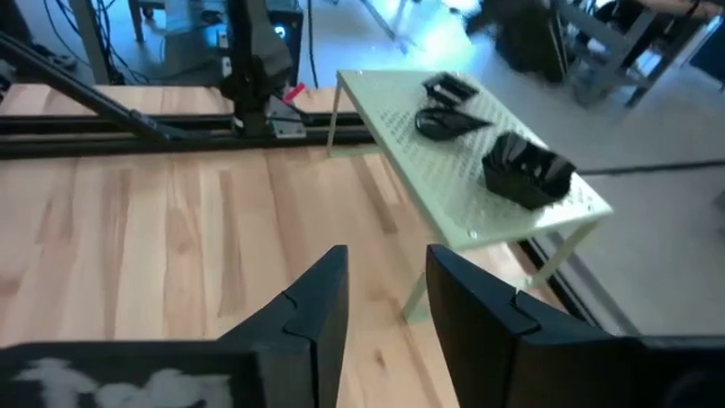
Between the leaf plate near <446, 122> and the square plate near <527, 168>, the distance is 4.2 in.
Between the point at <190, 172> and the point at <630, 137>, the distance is 132.8 in.
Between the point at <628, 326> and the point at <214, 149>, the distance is 71.0 in.
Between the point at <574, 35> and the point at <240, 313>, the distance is 154.5 in.
